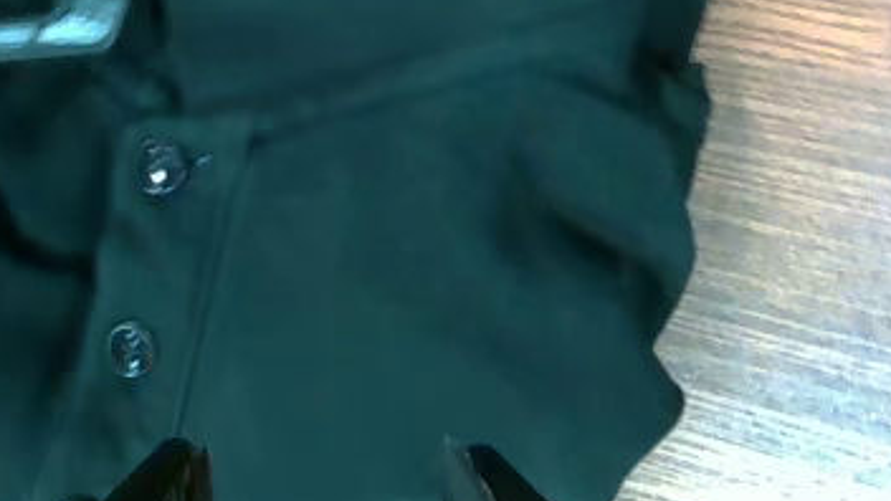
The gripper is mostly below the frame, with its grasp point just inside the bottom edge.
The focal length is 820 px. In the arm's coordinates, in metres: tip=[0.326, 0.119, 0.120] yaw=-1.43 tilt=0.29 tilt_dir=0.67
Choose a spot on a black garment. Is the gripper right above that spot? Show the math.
Black garment: at (325, 254)
Where the gripper would land: (389, 260)
Offset right in the picture ≈ -0.014 m
Offset up in the picture ≈ 0.001 m
Picture right, in the arm's axes = (cos(yaw), sin(yaw)) = (cos(-1.43), sin(-1.43)) = (0.140, -0.990)
Picture up, in the arm's axes = (-sin(yaw), cos(yaw)) = (0.990, 0.140)
Move = offset right × picture right + offset up × picture up = -0.014 × (0.140, -0.990) + 0.001 × (0.990, 0.140) = (-0.001, 0.014) m
Goal = tip + move = (0.326, 0.119) + (-0.001, 0.014) = (0.325, 0.133) m
Distance to move = √((-0.001)² + 0.014²) = 0.014 m
Lined up (within 0.02 m)? 0.014 < 0.02, so yes
